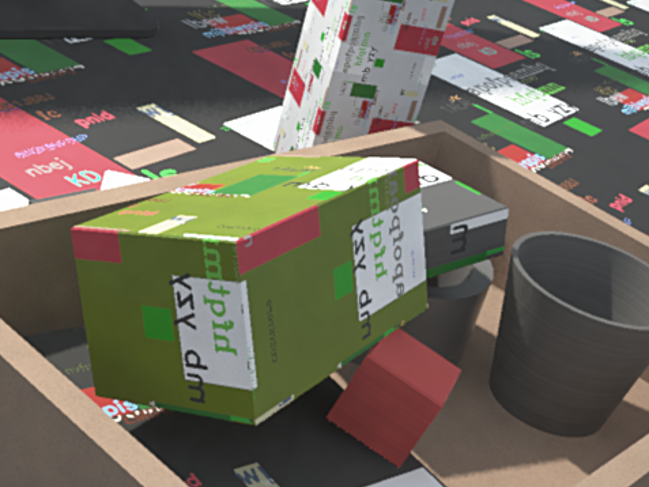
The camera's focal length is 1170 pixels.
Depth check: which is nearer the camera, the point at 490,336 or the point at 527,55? point at 490,336
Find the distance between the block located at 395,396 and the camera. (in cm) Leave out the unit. 47.5
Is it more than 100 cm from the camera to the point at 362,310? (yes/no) No
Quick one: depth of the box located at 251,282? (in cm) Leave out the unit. 40.3
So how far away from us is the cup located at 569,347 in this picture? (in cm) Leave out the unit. 55.5
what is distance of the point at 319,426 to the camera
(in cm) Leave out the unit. 49.7
